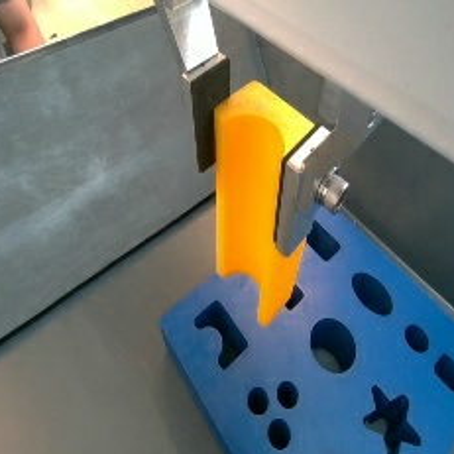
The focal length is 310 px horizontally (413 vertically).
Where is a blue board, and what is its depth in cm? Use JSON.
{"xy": [362, 386], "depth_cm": 27.1}
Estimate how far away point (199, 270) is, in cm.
39.2
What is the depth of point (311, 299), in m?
0.314
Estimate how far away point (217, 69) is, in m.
0.139
